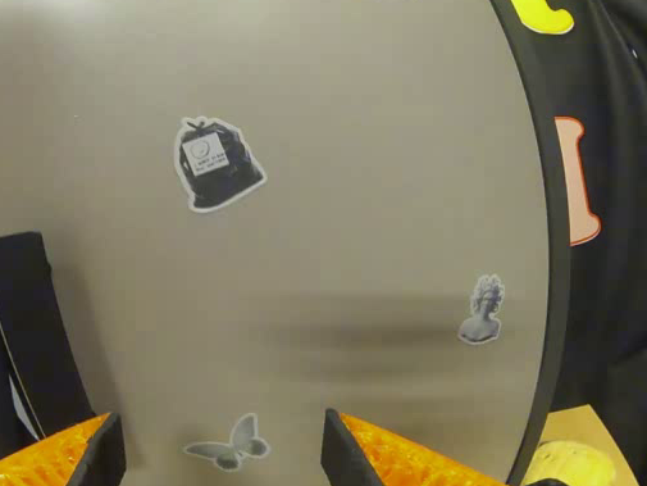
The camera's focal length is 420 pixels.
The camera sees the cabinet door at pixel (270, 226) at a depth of 24.2 cm.
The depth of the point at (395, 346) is 26.1 cm.
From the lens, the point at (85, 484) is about 8.2 cm away.
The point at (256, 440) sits 25.9 cm from the camera.
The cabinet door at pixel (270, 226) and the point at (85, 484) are 18.7 cm apart.
